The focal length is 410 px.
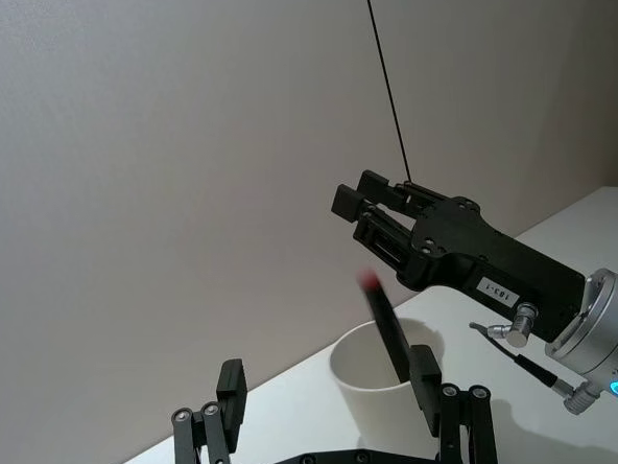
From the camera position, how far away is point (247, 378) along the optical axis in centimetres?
49.9

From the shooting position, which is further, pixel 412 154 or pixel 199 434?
pixel 412 154

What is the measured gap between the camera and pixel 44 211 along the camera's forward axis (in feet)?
1.243

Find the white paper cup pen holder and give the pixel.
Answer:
[363, 387]

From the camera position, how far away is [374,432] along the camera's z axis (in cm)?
30.1

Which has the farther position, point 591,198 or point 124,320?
point 591,198

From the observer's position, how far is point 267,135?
464 millimetres

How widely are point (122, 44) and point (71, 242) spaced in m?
0.195

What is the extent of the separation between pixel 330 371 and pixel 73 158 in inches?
11.92

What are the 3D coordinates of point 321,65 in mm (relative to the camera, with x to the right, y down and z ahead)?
(14, -195, 480)

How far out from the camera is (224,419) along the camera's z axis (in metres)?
0.150

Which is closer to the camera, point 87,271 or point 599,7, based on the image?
point 87,271

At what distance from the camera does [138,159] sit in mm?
409

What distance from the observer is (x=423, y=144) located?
22.17 inches

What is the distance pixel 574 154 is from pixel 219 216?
2.056 ft

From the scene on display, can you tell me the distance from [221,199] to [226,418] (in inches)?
12.84

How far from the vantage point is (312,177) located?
0.497m

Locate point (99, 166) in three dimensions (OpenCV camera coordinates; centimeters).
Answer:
(-20.1, -6.3, 39.4)
